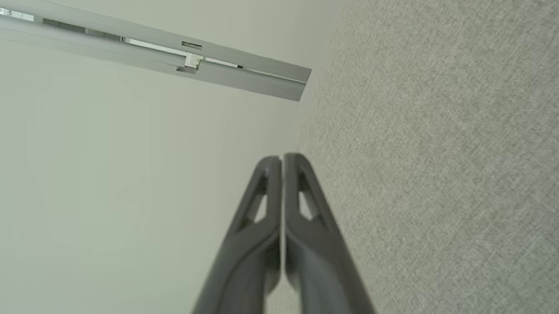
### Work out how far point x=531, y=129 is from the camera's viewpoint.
~17.0 cm

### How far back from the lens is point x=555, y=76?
~16.3 cm

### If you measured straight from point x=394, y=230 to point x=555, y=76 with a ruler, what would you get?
~11.5 cm

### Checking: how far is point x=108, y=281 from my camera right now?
~109.3 cm

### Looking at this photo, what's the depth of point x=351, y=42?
~34.5 cm

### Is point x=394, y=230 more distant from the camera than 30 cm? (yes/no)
No

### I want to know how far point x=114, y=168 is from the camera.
~89.4 cm

